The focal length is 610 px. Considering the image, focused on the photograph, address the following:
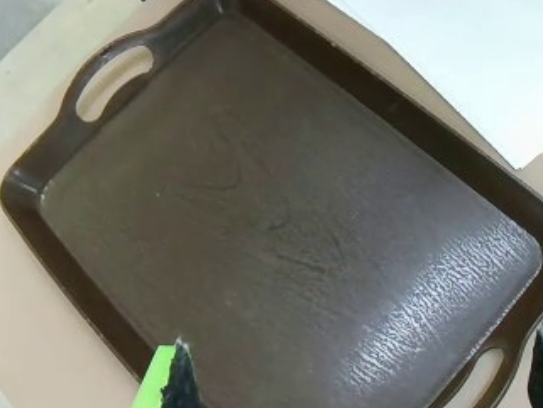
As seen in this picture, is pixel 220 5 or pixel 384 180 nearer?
pixel 384 180

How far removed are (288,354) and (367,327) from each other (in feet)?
0.199

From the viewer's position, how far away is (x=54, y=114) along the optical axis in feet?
1.739

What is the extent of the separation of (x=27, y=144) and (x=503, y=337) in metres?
0.435

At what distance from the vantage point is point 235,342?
1.456ft

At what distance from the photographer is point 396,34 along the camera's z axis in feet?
1.653

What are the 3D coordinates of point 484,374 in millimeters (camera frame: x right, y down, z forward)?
(146, 122, 398)

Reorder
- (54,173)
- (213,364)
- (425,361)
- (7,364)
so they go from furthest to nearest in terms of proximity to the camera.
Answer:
(54,173) → (7,364) → (213,364) → (425,361)

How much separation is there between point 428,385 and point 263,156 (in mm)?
217

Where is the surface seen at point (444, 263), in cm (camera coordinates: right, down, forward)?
(12.5, 4.4, 43.2)

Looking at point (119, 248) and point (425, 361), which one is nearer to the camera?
point (425, 361)

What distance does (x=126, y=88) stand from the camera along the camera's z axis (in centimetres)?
53.0

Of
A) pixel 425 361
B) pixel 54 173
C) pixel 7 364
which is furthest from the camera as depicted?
pixel 54 173

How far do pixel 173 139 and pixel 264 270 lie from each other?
0.451 ft

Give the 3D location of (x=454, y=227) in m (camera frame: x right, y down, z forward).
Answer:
(0.135, 0.018, 0.438)

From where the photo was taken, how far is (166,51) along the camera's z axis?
0.530 meters

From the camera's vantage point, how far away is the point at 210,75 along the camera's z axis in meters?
0.519

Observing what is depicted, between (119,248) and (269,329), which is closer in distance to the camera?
(269,329)

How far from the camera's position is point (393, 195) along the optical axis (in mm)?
455

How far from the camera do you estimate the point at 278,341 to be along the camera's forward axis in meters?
0.439

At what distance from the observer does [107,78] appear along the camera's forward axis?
1.736 ft

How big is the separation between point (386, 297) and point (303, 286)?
61 millimetres

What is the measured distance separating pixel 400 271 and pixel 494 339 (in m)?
0.085
